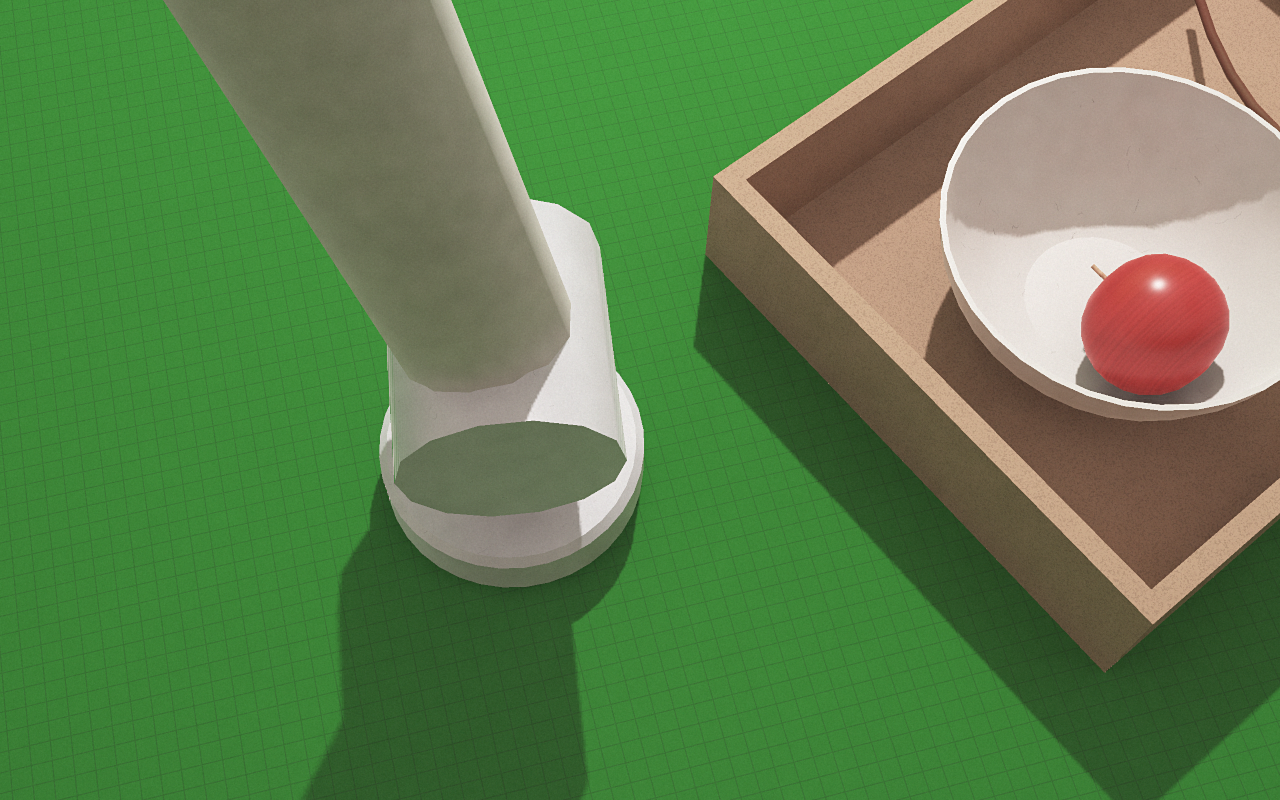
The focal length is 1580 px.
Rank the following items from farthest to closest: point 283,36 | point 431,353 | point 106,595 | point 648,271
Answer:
point 648,271, point 106,595, point 431,353, point 283,36

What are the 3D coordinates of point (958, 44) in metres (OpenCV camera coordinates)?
(0.171, -0.191, 0.847)

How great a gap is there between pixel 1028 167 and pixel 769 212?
0.532ft

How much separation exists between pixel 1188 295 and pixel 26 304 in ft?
1.957

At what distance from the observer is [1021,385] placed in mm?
826

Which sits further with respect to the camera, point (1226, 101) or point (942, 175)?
point (942, 175)

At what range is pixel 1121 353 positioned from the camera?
0.774 m

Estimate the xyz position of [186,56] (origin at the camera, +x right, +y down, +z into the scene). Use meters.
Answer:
(-0.262, -0.199, 0.913)

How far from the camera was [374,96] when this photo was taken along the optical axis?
1.520ft

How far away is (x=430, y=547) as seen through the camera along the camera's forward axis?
2.478ft

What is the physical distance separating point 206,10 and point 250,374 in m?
0.420

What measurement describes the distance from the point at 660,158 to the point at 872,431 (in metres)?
0.200

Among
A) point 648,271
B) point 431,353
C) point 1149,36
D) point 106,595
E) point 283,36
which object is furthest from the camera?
point 1149,36

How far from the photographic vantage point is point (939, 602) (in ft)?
2.546

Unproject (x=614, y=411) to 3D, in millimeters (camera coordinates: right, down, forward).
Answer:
(-11, 5, 667)

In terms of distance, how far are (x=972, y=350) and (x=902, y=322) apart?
0.130 feet

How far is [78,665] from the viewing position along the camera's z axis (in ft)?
2.475

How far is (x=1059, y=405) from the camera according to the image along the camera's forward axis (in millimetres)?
821

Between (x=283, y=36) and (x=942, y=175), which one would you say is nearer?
(x=283, y=36)

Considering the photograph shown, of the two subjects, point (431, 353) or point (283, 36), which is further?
point (431, 353)

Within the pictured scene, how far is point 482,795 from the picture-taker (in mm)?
731

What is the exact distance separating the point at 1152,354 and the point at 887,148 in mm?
204

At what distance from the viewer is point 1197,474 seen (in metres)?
0.805
